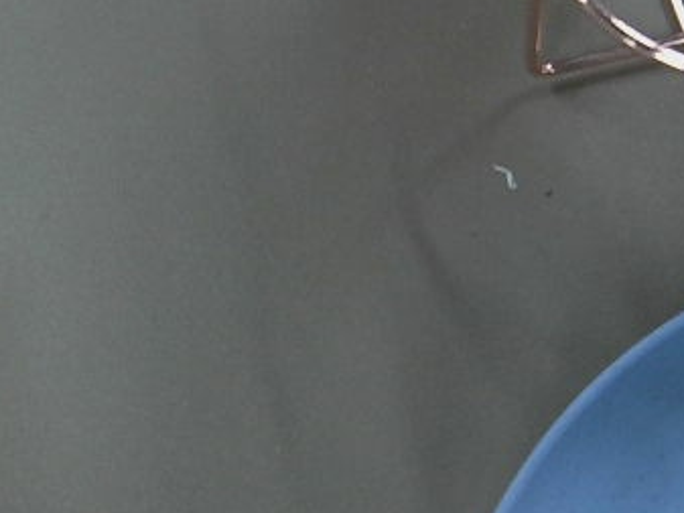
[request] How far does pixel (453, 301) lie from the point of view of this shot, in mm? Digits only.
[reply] 230
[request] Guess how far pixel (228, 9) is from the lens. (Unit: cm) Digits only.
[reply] 26.5
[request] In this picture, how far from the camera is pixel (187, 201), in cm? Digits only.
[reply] 24.8
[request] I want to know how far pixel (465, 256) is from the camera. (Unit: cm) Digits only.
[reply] 23.3
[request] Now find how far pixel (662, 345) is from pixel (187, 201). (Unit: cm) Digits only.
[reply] 12.4
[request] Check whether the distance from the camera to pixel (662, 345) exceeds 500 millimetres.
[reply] no
